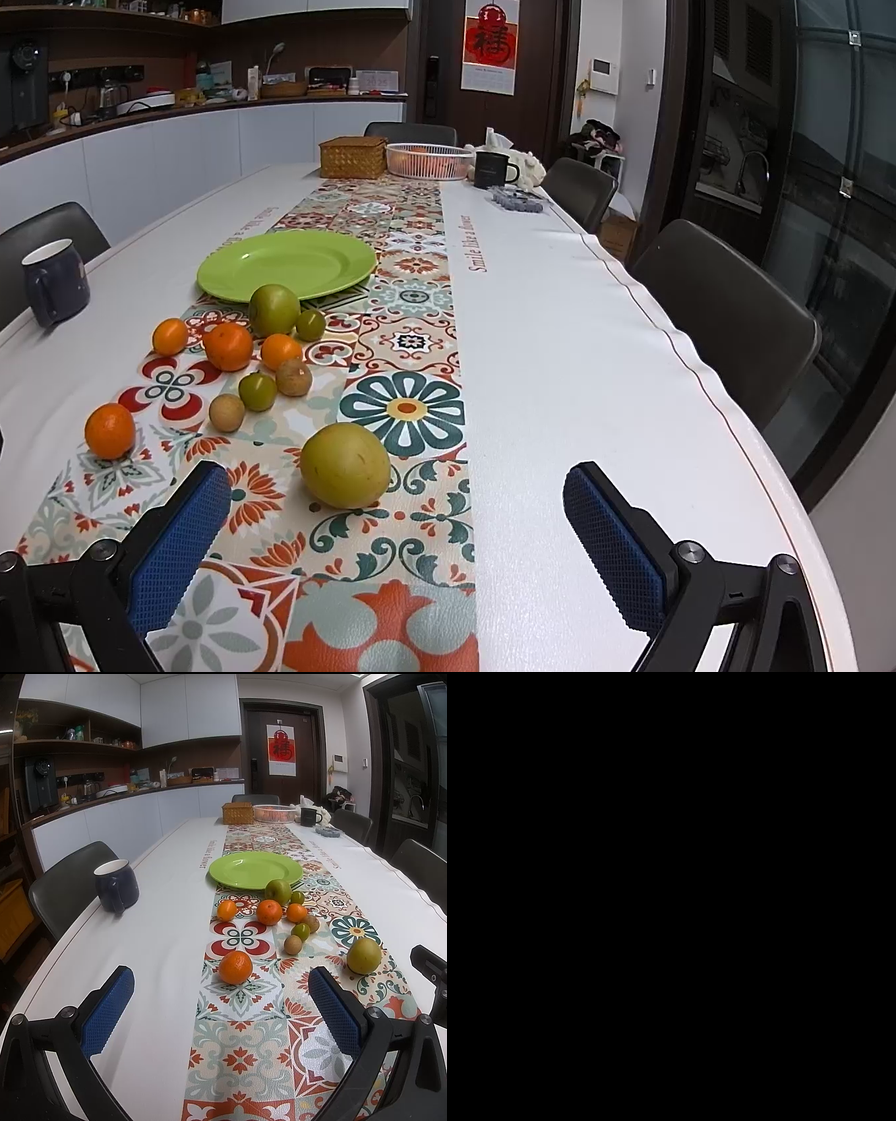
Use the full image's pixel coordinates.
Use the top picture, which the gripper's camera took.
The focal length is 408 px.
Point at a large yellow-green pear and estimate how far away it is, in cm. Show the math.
Position in the image: (345, 465)
Opposite edges: (298, 465), (391, 465)
Size in the image = 391 - 298 = 93 px
Real size ≈ 4.9 cm
Depth = focal length · real size / size in the image = 408 · 4.9 / 93 = 21.5 cm
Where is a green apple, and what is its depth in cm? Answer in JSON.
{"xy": [274, 310], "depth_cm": 34.1}
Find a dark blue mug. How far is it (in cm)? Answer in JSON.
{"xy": [56, 282], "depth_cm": 35.1}
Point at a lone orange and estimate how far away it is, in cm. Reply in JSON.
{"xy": [110, 430], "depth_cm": 21.6}
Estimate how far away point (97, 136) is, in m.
0.912
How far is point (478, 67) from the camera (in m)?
2.014
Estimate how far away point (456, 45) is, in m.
1.950
